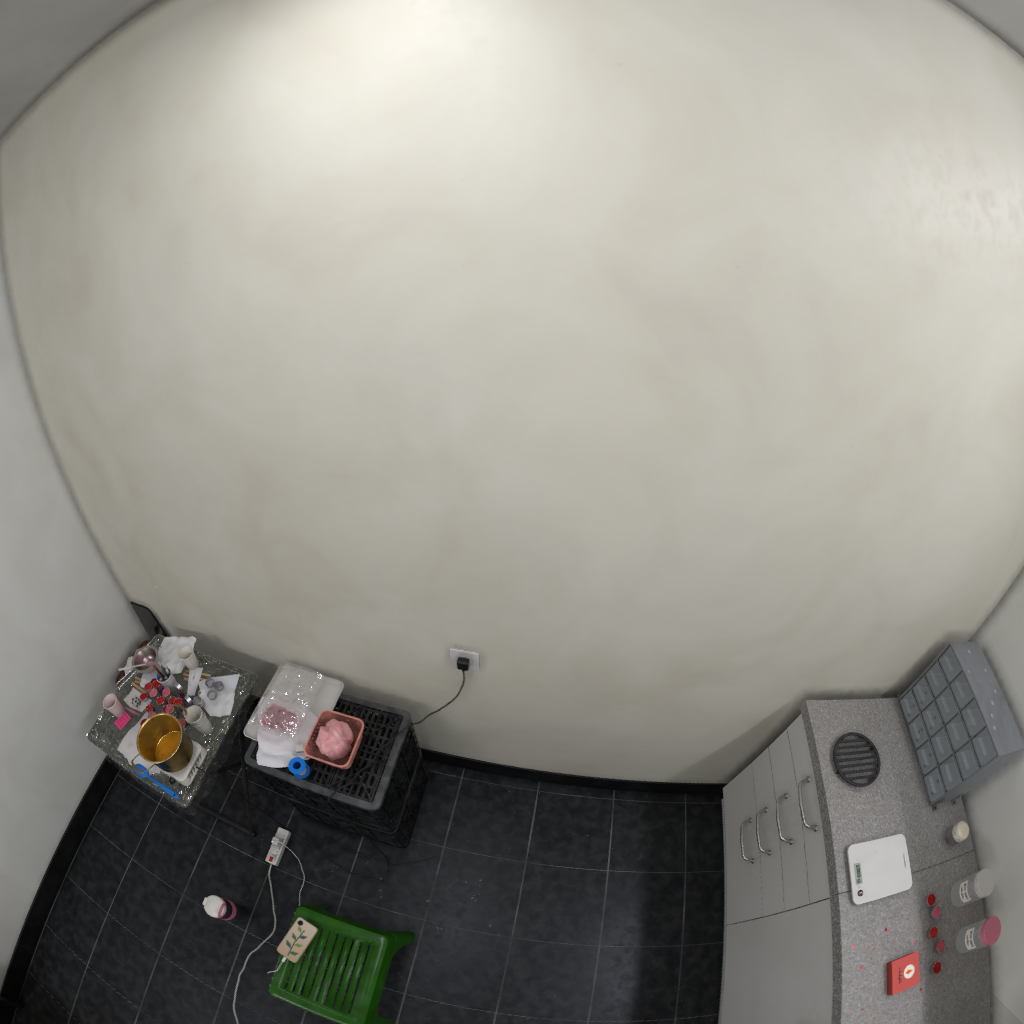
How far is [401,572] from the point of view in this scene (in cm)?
106.1

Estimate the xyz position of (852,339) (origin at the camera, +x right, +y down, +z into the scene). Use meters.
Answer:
(0.571, -0.289, 0.573)

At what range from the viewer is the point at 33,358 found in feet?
2.84

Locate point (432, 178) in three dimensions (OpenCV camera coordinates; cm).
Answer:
(-12.2, -51.1, 55.8)

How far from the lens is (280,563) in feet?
3.73

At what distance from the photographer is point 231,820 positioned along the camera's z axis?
1.36 m

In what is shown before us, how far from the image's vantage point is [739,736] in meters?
1.29

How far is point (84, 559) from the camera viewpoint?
4.276 ft

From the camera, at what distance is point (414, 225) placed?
60.7cm

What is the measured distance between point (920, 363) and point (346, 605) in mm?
1452

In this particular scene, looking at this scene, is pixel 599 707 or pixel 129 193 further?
pixel 599 707

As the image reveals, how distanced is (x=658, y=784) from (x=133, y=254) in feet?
7.99

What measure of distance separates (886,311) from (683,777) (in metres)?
1.73

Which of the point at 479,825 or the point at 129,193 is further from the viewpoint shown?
the point at 479,825

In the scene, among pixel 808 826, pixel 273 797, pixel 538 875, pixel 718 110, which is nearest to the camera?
pixel 718 110

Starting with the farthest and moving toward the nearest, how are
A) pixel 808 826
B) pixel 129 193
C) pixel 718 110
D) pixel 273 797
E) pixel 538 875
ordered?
1. pixel 273 797
2. pixel 538 875
3. pixel 808 826
4. pixel 129 193
5. pixel 718 110

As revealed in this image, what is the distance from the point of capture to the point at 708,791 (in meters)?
1.59

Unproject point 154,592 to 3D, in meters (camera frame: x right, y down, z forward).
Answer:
(-1.476, 0.332, 1.450)

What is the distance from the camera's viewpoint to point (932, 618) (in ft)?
2.85

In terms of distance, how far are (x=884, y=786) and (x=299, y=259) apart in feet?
6.17

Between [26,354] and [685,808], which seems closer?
[26,354]

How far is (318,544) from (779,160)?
1.23 m

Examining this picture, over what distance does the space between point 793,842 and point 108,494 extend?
249.0 centimetres
